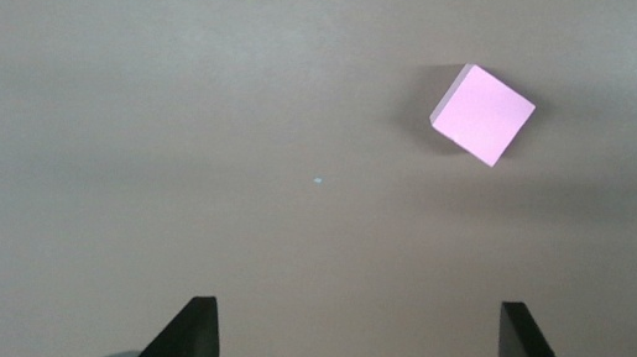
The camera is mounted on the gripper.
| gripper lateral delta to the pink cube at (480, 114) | right by 8 cm |
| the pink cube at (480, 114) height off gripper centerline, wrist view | up by 7 cm |
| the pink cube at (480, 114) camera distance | 38 cm |
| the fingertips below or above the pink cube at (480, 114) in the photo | below |
